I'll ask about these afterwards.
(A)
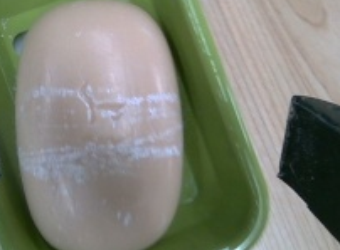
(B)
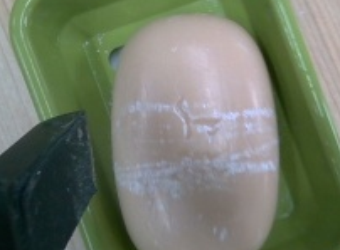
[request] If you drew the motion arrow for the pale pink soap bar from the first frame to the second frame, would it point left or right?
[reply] right
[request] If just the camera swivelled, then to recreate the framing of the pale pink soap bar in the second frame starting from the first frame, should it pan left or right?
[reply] left
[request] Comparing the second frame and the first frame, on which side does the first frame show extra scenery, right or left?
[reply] right
